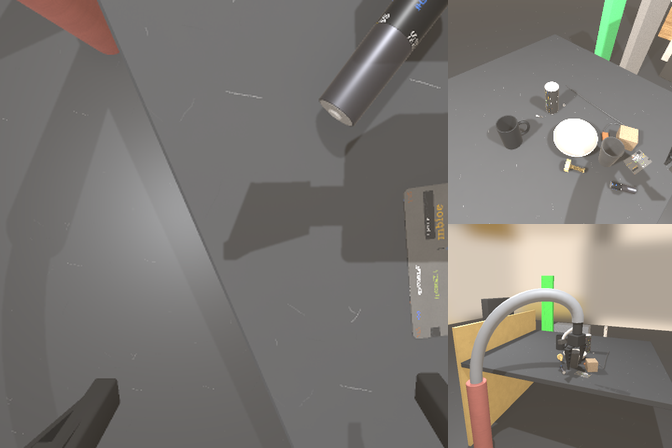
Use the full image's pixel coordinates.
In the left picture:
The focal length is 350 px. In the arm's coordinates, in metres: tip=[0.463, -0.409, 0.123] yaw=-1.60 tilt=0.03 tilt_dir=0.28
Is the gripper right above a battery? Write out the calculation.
Battery: at (380, 57)
Going straight down, the gripper lands at: (265, 285)
Error right in the image ≈ 0.052 m
Error up in the image ≈ 0.111 m
Image right, in the arm's axes = (cos(yaw), sin(yaw)) = (cos(-1.60), sin(-1.60)) = (-0.029, -1.000)
Image up, in the arm's axes = (-sin(yaw), cos(yaw)) = (1.000, -0.029)
Move = error right × image right + error up × image up = 0.052 × (-0.029, -1.000) + 0.111 × (1.000, -0.029) = (0.109, -0.055) m
New position = tip + move = (0.463, -0.409) + (0.109, -0.055) = (0.572, -0.464) m
Length of the move = √(0.109² + (-0.055)²) = 0.122 m
Lined up (within 0.02 m)? 0.122 ≥ 0.02, so no
